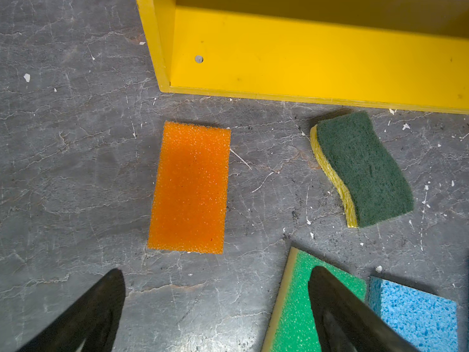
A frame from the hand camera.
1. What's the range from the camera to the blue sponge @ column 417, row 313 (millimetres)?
Its depth is about 197mm.
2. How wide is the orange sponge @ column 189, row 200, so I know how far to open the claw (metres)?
My estimate is 0.067m.
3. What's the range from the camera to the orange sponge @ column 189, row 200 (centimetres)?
19.8cm from the camera.
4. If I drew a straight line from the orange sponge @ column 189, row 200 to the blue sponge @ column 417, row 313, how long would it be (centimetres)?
roughly 23.3cm
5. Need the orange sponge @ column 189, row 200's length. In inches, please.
Probably 4.4in.
